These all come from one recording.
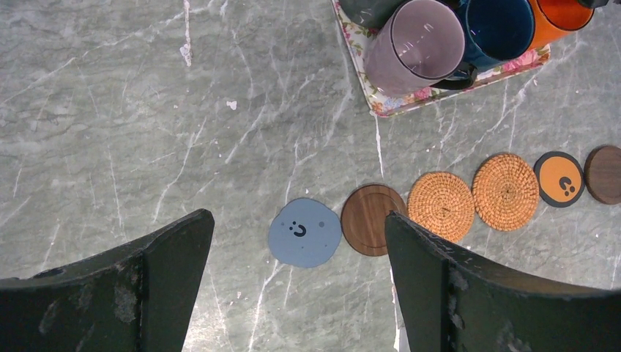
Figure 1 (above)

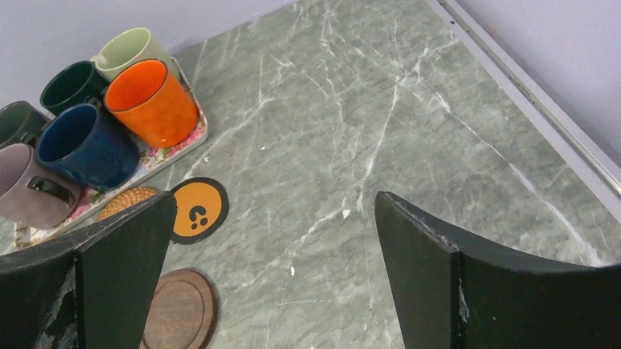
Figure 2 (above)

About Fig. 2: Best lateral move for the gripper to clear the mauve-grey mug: right.
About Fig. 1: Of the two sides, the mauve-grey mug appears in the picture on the right.
